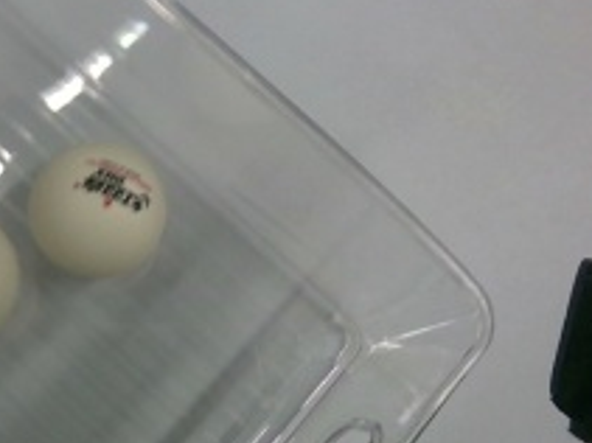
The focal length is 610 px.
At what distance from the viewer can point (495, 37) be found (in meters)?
0.26

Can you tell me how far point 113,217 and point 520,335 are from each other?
6.11 inches

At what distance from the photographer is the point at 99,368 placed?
189mm

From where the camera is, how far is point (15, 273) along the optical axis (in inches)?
6.90

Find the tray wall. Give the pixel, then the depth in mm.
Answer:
[385, 222], 228 mm

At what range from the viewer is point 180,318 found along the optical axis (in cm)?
19.9

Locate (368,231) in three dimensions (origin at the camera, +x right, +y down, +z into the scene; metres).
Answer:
(0.025, 0.004, 0.225)

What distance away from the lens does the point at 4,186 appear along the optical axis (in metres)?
0.19

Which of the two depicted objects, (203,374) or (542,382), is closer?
(203,374)

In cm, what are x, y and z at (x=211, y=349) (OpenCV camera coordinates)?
(-2.8, 4.3, 20.0)

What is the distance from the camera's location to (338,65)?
23.6 cm

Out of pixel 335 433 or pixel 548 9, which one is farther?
pixel 548 9

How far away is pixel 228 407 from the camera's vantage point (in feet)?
0.65

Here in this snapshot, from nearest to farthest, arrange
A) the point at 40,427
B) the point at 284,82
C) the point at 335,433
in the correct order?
1. the point at 40,427
2. the point at 335,433
3. the point at 284,82

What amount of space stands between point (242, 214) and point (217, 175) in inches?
0.65

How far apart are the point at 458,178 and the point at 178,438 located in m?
0.14

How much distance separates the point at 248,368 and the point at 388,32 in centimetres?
13.8

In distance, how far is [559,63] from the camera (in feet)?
0.86
